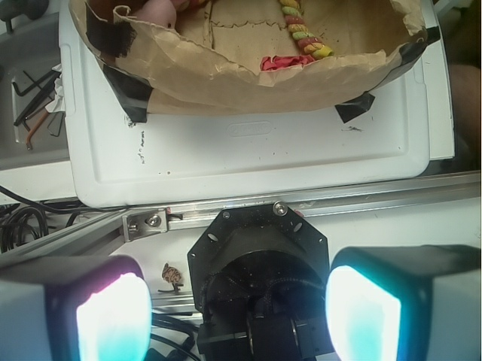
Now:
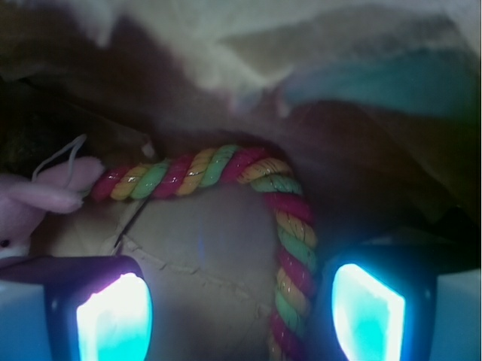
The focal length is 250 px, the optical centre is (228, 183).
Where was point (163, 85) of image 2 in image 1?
out of view
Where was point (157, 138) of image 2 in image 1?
out of view
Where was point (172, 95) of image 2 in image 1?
out of view
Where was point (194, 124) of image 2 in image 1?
out of view
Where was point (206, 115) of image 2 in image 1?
out of view
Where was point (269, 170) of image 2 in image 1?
out of view
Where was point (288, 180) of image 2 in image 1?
out of view
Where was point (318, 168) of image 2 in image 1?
out of view
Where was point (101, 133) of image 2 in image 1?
out of view
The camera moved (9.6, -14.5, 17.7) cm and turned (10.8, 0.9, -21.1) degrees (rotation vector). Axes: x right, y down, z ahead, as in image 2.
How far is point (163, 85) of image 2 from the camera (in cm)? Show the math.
Match in image 1: out of view, so can't triangulate
Depth ≈ 12.4 cm
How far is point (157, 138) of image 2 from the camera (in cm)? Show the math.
Match in image 1: out of view, so can't triangulate
Depth ≈ 13.8 cm
